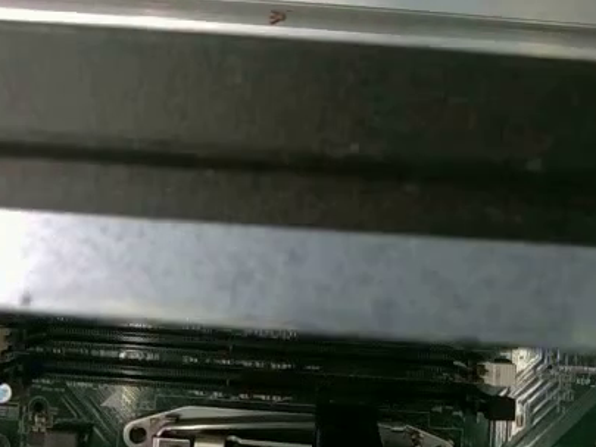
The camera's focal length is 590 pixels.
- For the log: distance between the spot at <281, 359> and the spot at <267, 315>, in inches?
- I get 5.9 in.
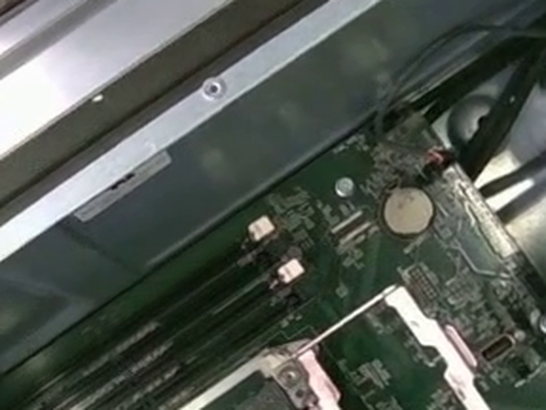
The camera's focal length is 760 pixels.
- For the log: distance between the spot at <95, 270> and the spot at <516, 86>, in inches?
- I get 7.7 in.
